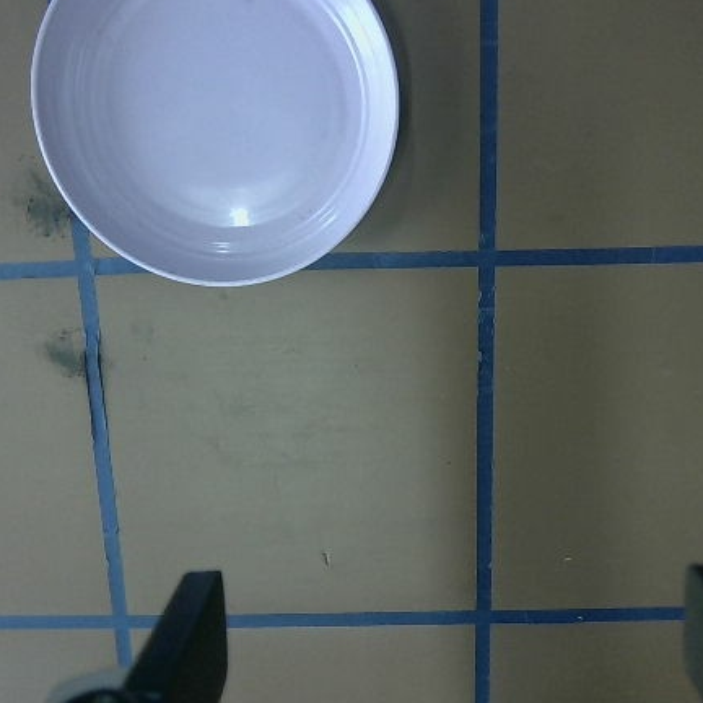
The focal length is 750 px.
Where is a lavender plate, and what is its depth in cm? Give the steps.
Location: (215, 101)
Endpoints: (31, 104), (399, 104)
Span in the image = 399 - 31 = 368 px
Actual span ≈ 19.7 cm
Distance from the camera = focal length * actual span / span in the image = 750 * 19.7 / 368 = 40.1 cm
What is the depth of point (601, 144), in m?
0.430
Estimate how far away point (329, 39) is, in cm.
41.5
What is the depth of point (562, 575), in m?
0.486
